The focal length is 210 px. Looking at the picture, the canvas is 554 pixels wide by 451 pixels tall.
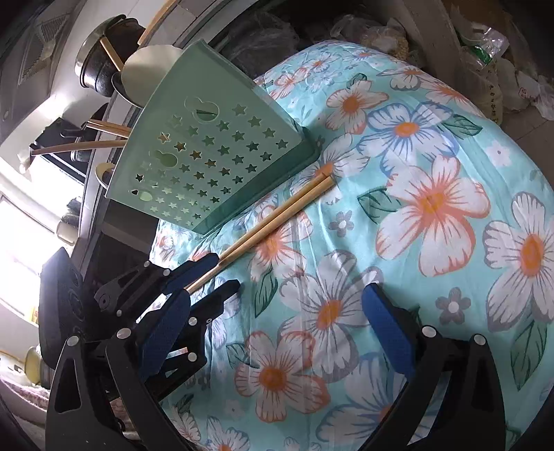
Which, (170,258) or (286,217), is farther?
(170,258)

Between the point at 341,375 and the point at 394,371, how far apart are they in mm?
29

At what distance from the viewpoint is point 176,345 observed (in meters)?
0.123

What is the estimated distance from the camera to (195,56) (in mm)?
95

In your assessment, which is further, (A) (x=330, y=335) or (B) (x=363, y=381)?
(A) (x=330, y=335)

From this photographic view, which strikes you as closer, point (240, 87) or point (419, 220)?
point (419, 220)

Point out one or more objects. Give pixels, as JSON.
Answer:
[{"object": "black pot", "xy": [100, 66]}]

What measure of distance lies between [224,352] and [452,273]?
0.166m

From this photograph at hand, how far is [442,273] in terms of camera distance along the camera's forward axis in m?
0.077

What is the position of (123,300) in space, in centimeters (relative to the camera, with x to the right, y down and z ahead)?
(-13.3, 6.3, 14.6)

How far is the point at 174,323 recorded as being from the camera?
0.291 ft

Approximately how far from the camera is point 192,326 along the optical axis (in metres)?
0.137

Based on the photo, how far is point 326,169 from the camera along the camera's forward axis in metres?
0.160

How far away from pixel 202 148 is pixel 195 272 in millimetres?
108

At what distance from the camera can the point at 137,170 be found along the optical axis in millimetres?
163

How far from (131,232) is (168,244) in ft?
2.610

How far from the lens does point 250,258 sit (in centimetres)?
18.0

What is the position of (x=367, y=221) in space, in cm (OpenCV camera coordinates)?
(5.5, -0.4, 11.9)
